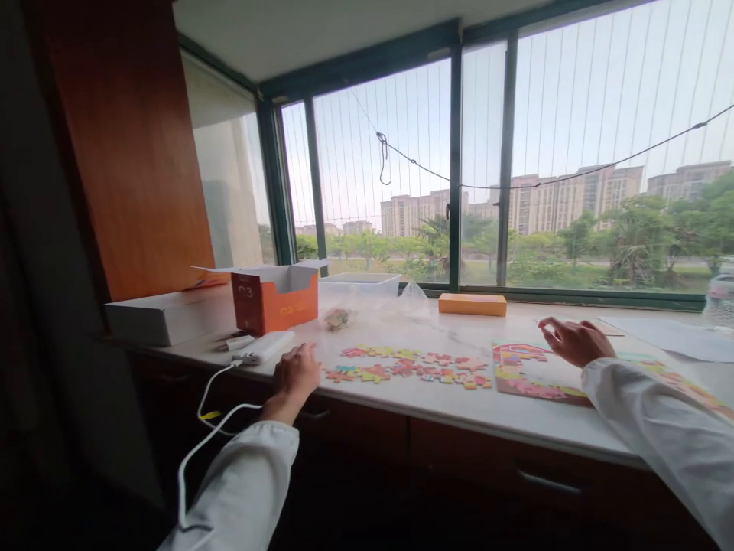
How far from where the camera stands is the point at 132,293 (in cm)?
88.7

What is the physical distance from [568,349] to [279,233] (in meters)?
1.358

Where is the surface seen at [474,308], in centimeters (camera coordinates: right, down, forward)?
(37.2, 15.3, 80.3)

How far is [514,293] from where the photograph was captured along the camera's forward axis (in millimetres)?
949

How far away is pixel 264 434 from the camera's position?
338 mm

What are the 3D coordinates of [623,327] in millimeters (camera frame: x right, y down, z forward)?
(735, 198, 609)

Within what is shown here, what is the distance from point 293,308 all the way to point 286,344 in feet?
0.564

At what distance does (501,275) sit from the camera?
990mm

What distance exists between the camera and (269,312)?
0.711m

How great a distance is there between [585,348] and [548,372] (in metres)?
0.098

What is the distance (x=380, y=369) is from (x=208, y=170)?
190.5 centimetres

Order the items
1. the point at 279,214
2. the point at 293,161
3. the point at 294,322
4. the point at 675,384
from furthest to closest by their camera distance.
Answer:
the point at 293,161 > the point at 279,214 > the point at 294,322 > the point at 675,384

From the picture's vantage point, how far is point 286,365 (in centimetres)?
46.1

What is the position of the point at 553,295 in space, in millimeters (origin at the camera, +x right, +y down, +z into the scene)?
(731, 106, 865)

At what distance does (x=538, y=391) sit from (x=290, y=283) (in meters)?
0.798

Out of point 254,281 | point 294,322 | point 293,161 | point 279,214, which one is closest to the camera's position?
point 254,281

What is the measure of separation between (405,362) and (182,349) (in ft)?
1.910

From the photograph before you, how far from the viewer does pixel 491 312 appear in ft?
2.616

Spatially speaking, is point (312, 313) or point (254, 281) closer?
point (254, 281)

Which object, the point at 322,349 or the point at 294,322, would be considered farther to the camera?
the point at 294,322

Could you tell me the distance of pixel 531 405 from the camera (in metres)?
0.340

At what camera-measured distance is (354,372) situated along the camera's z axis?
0.483m

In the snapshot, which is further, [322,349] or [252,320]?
[252,320]
